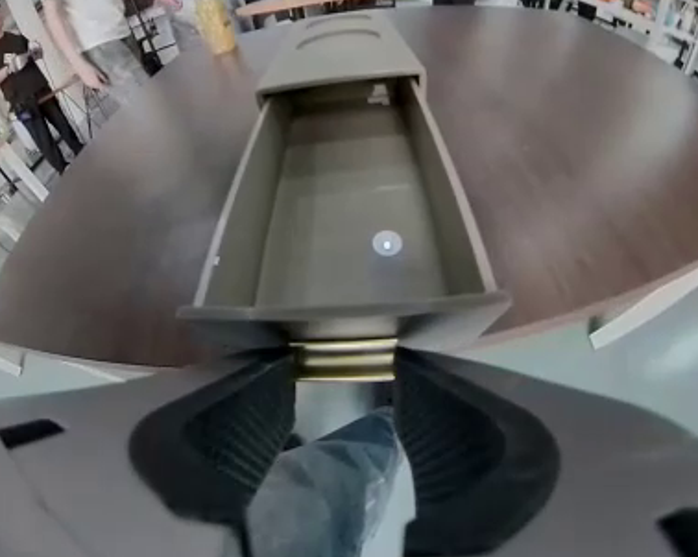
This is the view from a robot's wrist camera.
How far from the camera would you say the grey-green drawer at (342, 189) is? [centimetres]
Approximately 15.0 centimetres.
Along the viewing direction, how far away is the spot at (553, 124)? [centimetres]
Looks like 21.3 centimetres.
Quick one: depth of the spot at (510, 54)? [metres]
Roughly 0.303 metres from the viewpoint.
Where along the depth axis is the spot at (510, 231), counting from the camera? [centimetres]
Approximately 16.7 centimetres.
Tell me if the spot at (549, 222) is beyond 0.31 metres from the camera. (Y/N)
N
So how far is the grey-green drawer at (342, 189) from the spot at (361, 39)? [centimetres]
That's roughly 17.2 centimetres.
